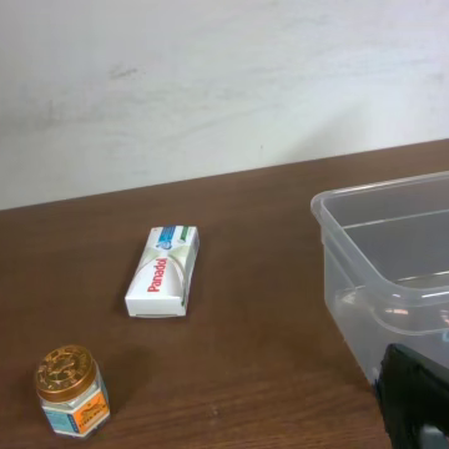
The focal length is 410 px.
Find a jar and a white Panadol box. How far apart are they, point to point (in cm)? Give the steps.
Jar: at (70, 387), depth ~ 24.8 cm
White Panadol box: at (156, 298), depth ~ 35.0 cm
Gap in the image plane ~ 5.8 cm
Depth gap = 35.0 - 24.8 = 10.2 cm
Total distance = sqrt(gap in the image plane**2 + depth gap**2) = sqrt(5.8**2 + 10.2**2) = 11.7 cm
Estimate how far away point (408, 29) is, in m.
0.546
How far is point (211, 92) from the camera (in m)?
0.566
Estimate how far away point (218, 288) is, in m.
0.389
